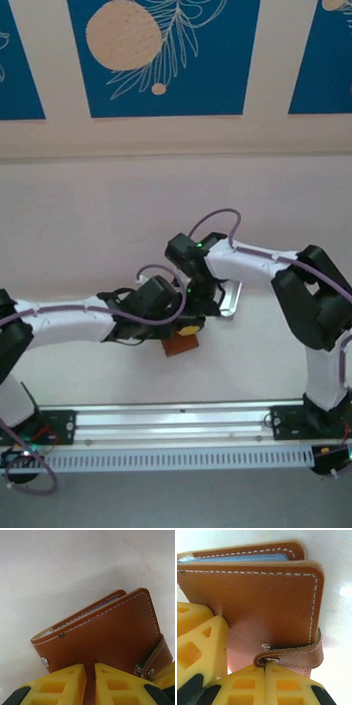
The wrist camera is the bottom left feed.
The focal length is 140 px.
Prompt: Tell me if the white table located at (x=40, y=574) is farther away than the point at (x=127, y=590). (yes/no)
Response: No

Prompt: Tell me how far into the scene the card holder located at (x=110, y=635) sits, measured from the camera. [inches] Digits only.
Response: 3.7

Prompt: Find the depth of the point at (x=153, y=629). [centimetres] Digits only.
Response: 10.2

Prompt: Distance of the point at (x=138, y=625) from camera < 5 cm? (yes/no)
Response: No

